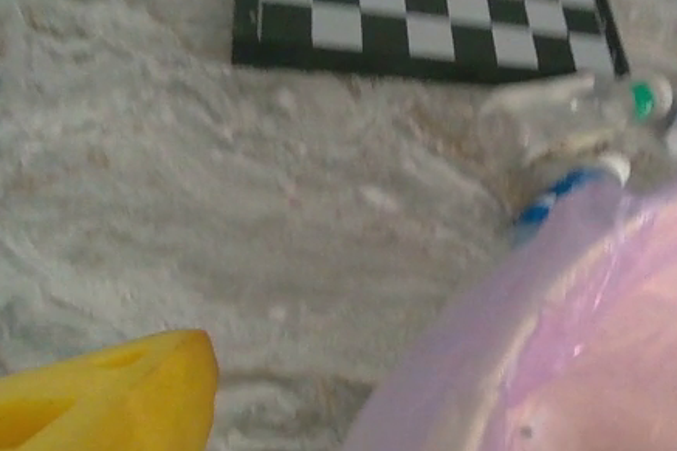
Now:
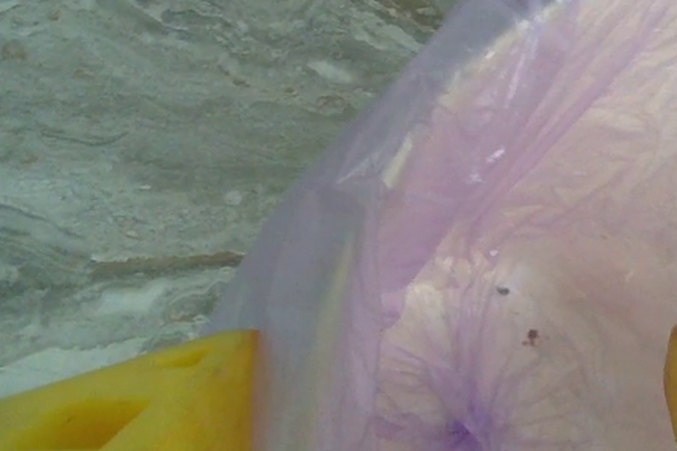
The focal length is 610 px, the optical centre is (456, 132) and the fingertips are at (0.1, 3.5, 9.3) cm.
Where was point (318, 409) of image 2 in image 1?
out of view
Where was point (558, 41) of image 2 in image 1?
[634, 253]
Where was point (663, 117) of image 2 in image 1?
out of view
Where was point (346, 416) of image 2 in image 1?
out of view
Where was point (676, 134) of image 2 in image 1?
out of view
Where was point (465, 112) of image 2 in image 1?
[560, 318]
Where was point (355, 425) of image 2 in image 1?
out of view
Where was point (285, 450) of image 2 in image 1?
out of view
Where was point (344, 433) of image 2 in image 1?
out of view
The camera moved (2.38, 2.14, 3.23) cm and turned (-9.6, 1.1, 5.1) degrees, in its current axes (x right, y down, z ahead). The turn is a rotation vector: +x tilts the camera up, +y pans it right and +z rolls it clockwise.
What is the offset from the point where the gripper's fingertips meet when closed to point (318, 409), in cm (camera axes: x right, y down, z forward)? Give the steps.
In image 1: out of view, so can't triangulate
Depth by eye ≈ 7.7 cm
Right of the camera = (x − centre x) × depth ÷ focal length = (318 − 456) × 7.7 ÷ 610 = -1.7 cm
Down from the camera = (y − centre y) × depth ÷ focal length = (409 − 132) × 7.7 ÷ 610 = 3.5 cm
From the fingertips = (right, down, depth) − fingertips = (-1.7, 3.5, 7.7) − (0.1, 3.5, 9.3) = (-1.8, 0.0, -1.6) cm
Between the fingers? yes
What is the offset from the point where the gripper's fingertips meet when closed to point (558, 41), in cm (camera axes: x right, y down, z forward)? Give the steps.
In image 1: (634, 253)
Lens distortion: small
Without the rotation = (634, 253) rotated by (9.6, -1.1, -5.1) degrees = (624, 134)
Shift in y = 134 − 41 = 93 px
Pixels from centre = 134 − 132 = 2 px
Depth = (focal length × move down − pixels from centre × move ahead) ÷ shift = (610 × 2.14 − 2 × 3.23) ÷ 93 = (1305.4 − 6.46) ÷ 93 = 1298.94 ÷ 93 = 14.0 cm
Right of the camera = (x − centre x) × depth ÷ focal length = (558 − 456) × 14.0 ÷ 610 = 2.3 cm
Down from the camera = (y − centre y) × depth ÷ focal length = (41 − 132) × 14.0 ÷ 610 = -2.1 cm
From the fingertips = (right, down, depth) − fingertips = (2.3, -2.1, 14.0) − (0.1, 3.5, 9.3) = (2.2, -5.6, 4.7) cm
Between the fingers? no
